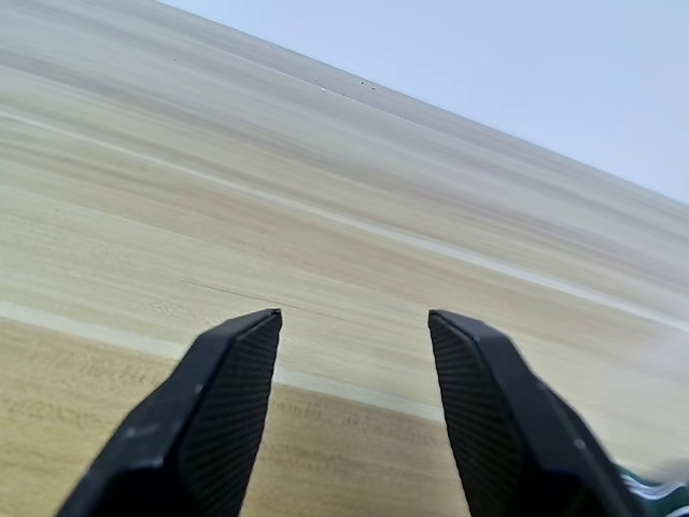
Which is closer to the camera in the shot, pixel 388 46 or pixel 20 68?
pixel 20 68

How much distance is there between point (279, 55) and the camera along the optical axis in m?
0.455

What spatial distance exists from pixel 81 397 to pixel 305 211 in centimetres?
14.9

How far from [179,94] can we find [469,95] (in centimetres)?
41.0

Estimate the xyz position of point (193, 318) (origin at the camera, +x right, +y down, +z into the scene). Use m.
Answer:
(-0.066, 0.016, 0.138)

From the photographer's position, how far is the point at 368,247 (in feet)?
0.681

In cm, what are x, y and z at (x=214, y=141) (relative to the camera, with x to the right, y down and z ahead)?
(-10.0, -10.3, 24.3)

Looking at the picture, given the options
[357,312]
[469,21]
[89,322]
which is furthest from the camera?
[469,21]

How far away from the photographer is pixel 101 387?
11.1 cm

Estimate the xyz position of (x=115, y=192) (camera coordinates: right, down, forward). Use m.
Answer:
(-0.126, -0.048, 0.176)

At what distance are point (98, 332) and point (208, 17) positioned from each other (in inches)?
21.04

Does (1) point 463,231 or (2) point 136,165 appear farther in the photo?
(1) point 463,231

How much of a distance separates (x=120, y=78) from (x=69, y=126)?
0.098 m

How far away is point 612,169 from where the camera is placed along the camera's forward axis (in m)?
0.532

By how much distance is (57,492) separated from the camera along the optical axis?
0.291 feet

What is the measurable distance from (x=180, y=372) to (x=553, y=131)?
621mm

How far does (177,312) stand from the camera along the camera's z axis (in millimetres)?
137

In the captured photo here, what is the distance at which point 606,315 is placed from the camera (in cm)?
22.7

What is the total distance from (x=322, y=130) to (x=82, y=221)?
22.3cm

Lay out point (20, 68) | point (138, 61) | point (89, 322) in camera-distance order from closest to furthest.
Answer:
point (89, 322) < point (20, 68) < point (138, 61)

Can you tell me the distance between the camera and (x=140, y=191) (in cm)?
18.2

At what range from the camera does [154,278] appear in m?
0.146

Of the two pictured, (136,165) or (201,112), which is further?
(201,112)
